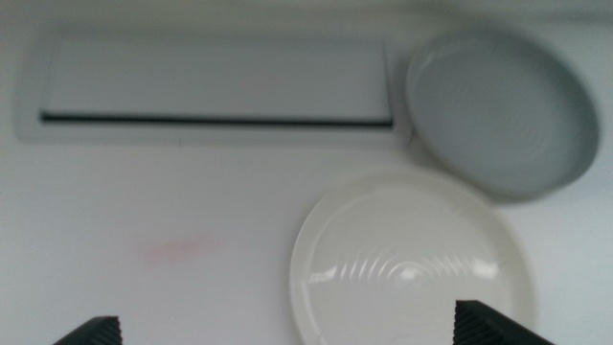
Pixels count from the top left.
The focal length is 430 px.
Between point (x=181, y=26) and the white bowl at (x=412, y=264), the distance is 31.2 centimetres.
The z-distance from the camera to point (x=416, y=220) is 36.5 centimetres.
By my estimate, the white bowl at (x=412, y=264) is 35.1 centimetres from the camera.
The vector from point (x=539, y=46) to point (x=321, y=60) has a length of 22.7 centimetres.
Subtracting the depth of point (x=63, y=169) from that of point (x=181, y=26) gives 6.6 centimetres.
From where the picture was taken, point (x=539, y=46) is about 44.7 centimetres away.
The estimated depth of point (x=507, y=87) from the camera is 42.8 centimetres.
